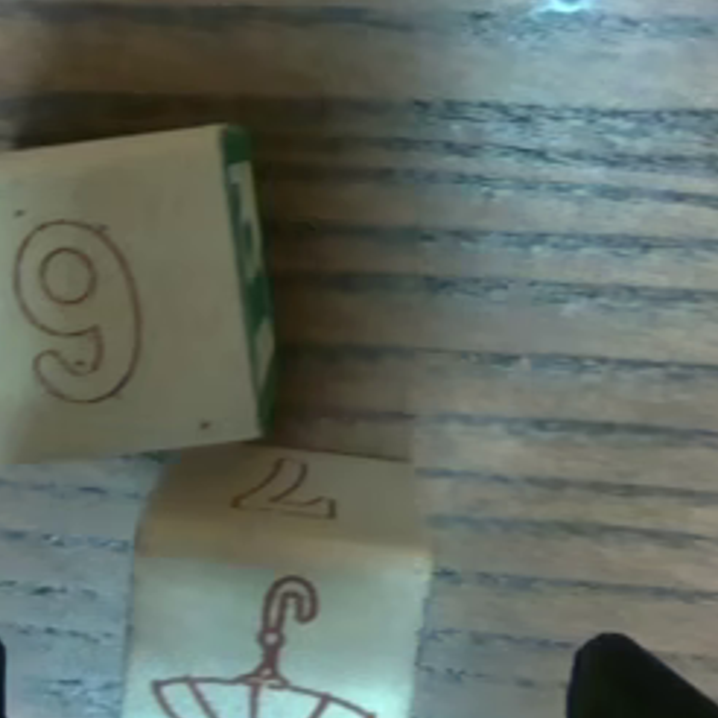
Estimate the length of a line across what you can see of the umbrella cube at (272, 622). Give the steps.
Real size: about 2.9 cm
Endpoints: (130, 607), (418, 639)
Size in pixels = sqrt((418 - 130)^2 + (639 - 607)^2) = 290 px
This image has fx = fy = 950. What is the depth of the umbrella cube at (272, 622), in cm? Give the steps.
Depth = focal length * real size / size in pixels = 950 * 2.9 / 290 = 9.5 cm
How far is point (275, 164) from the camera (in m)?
0.12
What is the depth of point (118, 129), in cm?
11.8
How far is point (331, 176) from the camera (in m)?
0.12
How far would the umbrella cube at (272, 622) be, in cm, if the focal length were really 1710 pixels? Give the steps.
Depth = focal length * real size / size in pixels = 1710 * 2.9 / 290 = 17.1 cm
